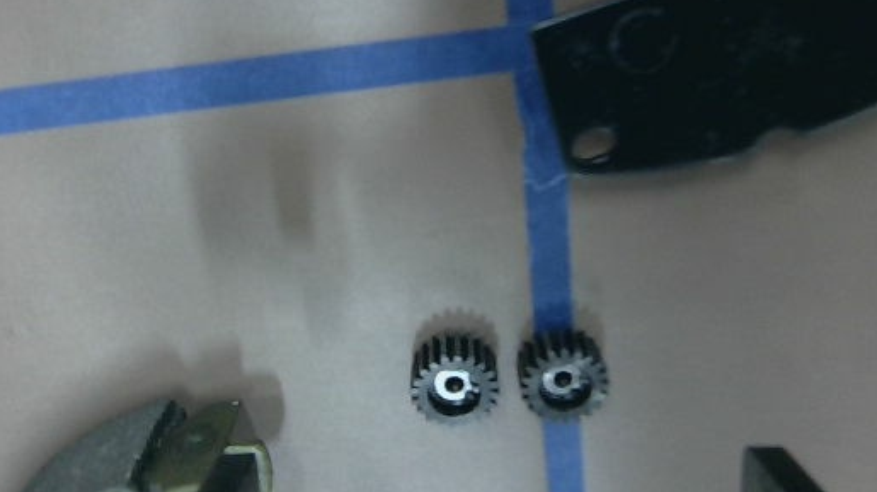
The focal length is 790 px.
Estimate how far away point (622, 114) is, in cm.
16.6
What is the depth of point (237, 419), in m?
0.20
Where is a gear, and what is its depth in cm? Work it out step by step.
Position in the image: (562, 371)
Edge pixels: (554, 332), (571, 417)
Size in pixels = √((571 − 554)² + (417 − 332)²) = 87 px
Real size ≈ 2.1 cm
Distance = focal length × real size / size in pixels = 790 × 2.1 / 87 = 19.1 cm
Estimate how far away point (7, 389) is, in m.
0.20
